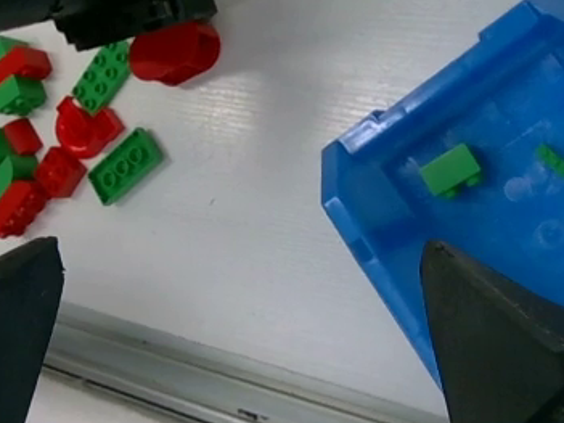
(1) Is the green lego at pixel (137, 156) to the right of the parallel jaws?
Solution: No.
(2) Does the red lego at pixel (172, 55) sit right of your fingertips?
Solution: No.
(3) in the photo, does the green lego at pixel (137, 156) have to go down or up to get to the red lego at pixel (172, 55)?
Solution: up
